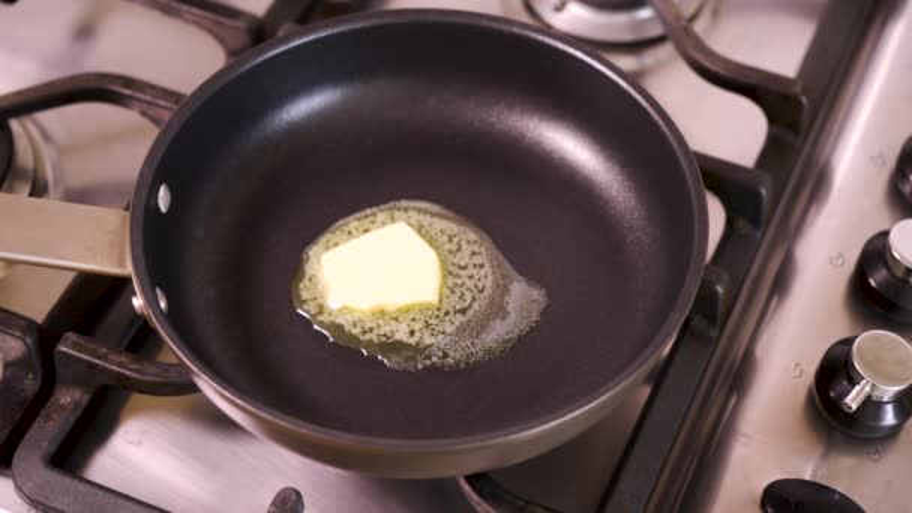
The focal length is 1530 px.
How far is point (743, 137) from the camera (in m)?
0.641
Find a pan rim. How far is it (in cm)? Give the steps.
Location: (392, 441)
Opposite edges: (131, 239), (707, 230)
Span in the image = √((707 − 131)² + (239 − 230)²) = 576 px
Physical span ≈ 19.5 cm
Distance from the camera = focal length × physical span ÷ span in the image = 1530 × 19.5 ÷ 576 = 51.8 cm
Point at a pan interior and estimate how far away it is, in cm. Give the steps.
Location: (438, 152)
Opposite edges: (146, 219), (695, 215)
Span in the image = √((695 − 146)² + (219 − 215)²) = 549 px
Physical span ≈ 22.0 cm
Distance from the camera = focal length × physical span ÷ span in the image = 1530 × 22.0 ÷ 549 = 61.3 cm
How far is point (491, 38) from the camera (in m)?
0.623
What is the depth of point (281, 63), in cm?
61.6
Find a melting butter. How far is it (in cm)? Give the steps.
Location: (459, 306)
Opposite edges: (294, 279), (543, 306)
Span in the image = √((543 − 294)² + (306 − 279)²) = 250 px
Physical span ≈ 9.6 cm
Distance from the camera = focal length × physical span ÷ span in the image = 1530 × 9.6 ÷ 250 = 58.8 cm
